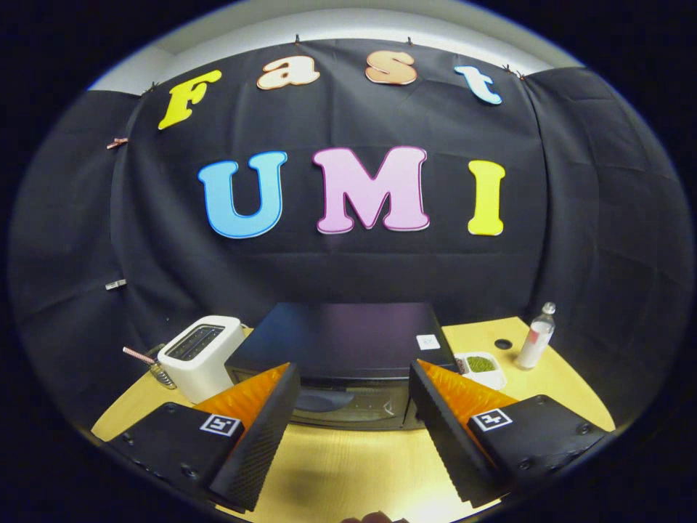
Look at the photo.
A straight line from the surface at column 240, row 293 to the surface at column 273, row 220 would be 31.8 centimeters long.
The camera sees the surface at column 431, row 288 at a depth of 79.9 centimeters.
Looking through the camera, the surface at column 453, row 407 is about 8.0 centimeters away.
Going straight from the surface at column 467, row 215 to the surface at column 436, row 268 covers 24.3 centimeters.
In camera coordinates, the surface at column 436, row 268 has a depth of 78.3 centimeters.
Seen from the camera, the surface at column 467, row 215 lies at a depth of 74.5 centimeters.
